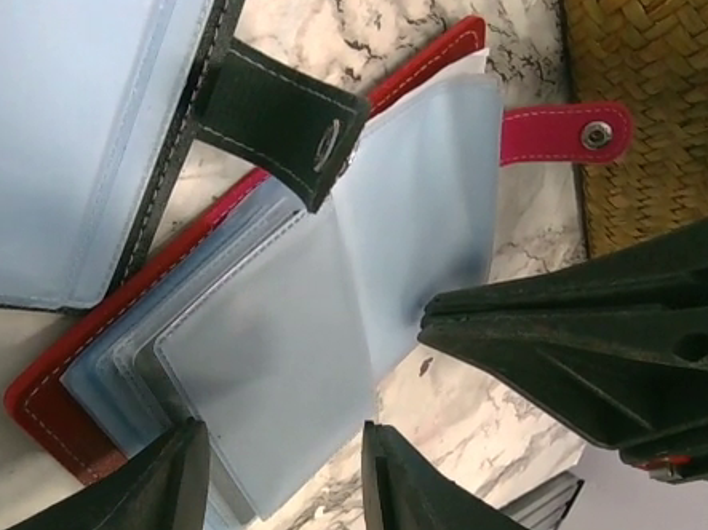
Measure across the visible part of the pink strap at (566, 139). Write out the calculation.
True size ≈ 1.8 cm
Edges: (565, 105), (567, 159)
Size in pixels = √((567 - 565)² + (159 - 105)²) = 54 px
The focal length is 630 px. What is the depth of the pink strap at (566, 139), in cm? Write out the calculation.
Depth = focal length · true size / size in pixels = 630 · 1.8 / 54 = 21.0 cm
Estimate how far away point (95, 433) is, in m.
0.137
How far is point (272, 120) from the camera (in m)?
0.127
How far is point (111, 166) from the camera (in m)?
0.112
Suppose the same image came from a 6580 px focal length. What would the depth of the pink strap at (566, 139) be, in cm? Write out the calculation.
Depth = focal length · true size / size in pixels = 6580 · 1.8 / 54 = 219.3 cm
